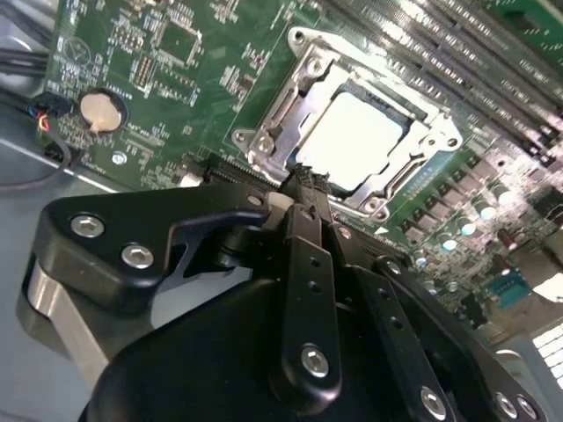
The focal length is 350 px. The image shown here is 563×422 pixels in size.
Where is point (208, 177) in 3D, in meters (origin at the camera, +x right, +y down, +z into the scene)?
(-0.038, -0.017, 0.186)

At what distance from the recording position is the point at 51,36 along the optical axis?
0.560 feet

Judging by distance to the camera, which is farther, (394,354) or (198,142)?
(198,142)

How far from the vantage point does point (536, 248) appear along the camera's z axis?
0.21m

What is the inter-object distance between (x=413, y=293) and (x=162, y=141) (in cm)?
14.4

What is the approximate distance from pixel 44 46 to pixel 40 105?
3.5 cm

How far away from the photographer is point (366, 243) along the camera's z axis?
0.21 metres

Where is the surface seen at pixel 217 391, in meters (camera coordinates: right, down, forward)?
(-0.010, 0.030, 0.057)

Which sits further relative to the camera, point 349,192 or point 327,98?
point 349,192

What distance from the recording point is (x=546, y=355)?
202mm

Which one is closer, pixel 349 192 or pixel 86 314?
pixel 86 314

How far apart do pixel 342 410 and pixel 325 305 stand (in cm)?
2.1

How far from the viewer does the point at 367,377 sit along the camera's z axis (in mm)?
73

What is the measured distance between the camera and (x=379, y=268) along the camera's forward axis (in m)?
0.12

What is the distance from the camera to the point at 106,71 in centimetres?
16.5

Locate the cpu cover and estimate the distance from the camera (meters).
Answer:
(282,115), 0.169 meters

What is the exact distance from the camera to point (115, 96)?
0.561ft
